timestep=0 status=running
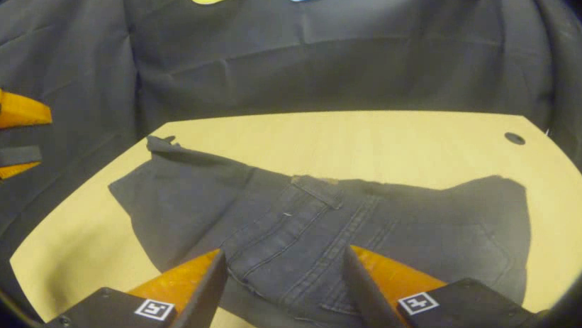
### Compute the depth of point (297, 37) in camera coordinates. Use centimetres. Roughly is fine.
Looks like 57 cm.

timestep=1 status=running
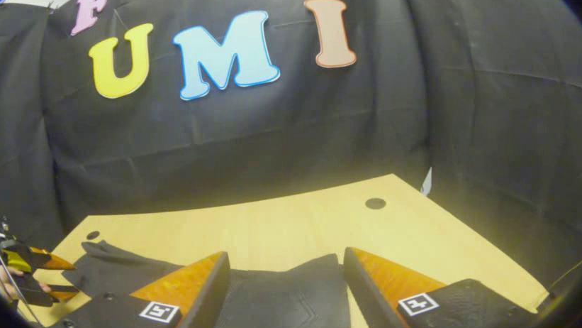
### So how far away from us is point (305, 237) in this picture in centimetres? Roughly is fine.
47 cm or so.

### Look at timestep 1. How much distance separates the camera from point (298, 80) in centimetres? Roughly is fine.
Maybe 68 cm.

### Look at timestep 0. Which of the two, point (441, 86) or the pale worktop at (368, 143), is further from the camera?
Point (441, 86) is further away.

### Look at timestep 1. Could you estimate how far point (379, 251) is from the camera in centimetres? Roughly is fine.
Maybe 38 cm.

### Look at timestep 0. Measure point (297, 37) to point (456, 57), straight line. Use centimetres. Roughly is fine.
48 cm

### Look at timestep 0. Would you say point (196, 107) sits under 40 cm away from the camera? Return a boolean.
False

